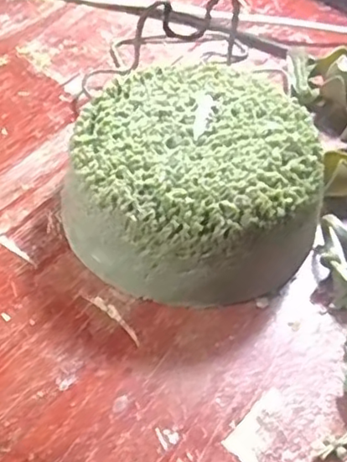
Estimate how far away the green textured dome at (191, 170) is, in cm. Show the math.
Endpoints: (62, 185), (323, 185)
Physical size ≈ 11.0 cm
Size in pixels = 323 - 62 = 261 px
Focal length ≈ 610 px
Depth = focal length · physical size / size in pixels = 610 · 11.0 / 261 = 25.7 cm
